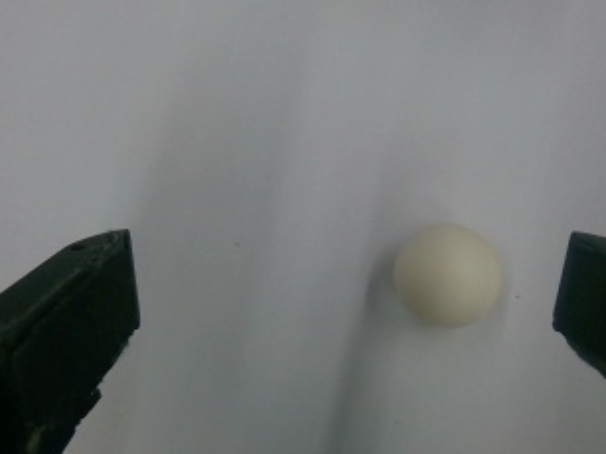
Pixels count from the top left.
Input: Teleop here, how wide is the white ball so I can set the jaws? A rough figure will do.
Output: 39 mm
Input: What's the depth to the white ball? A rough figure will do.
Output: 159 mm
